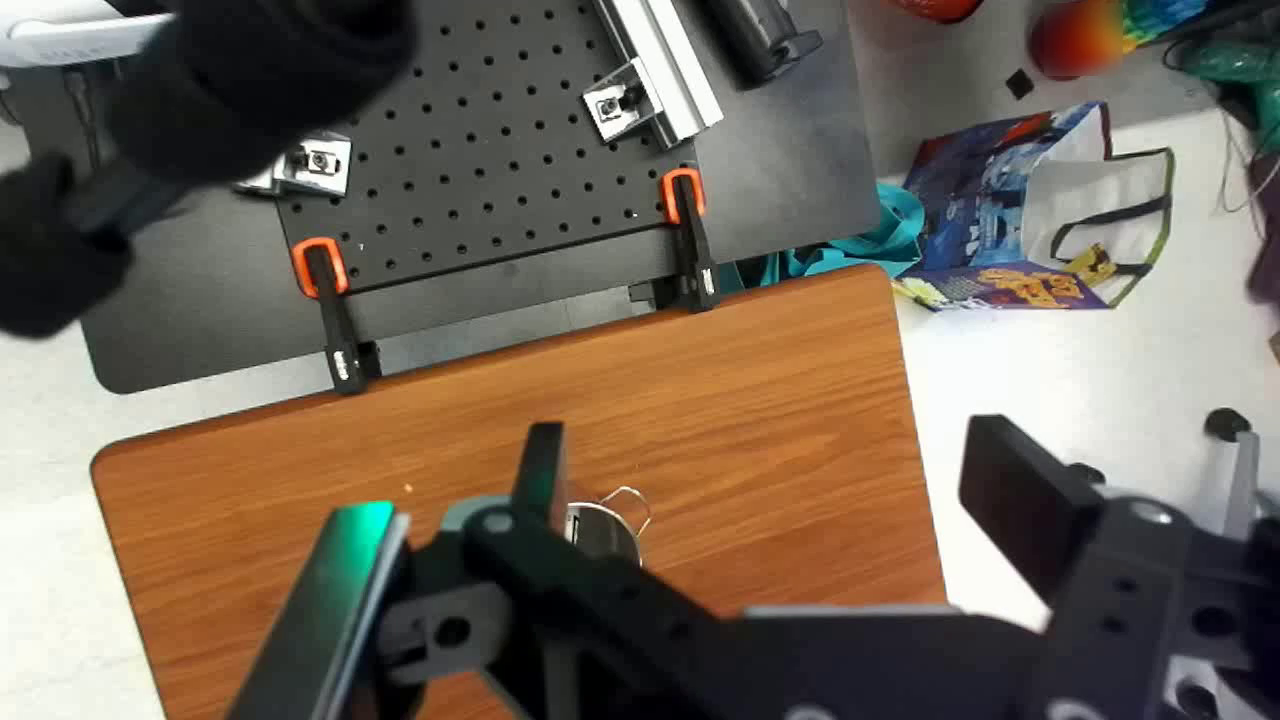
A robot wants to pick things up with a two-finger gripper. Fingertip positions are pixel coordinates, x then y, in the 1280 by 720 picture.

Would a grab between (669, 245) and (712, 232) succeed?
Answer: Yes

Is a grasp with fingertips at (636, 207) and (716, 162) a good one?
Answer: Yes

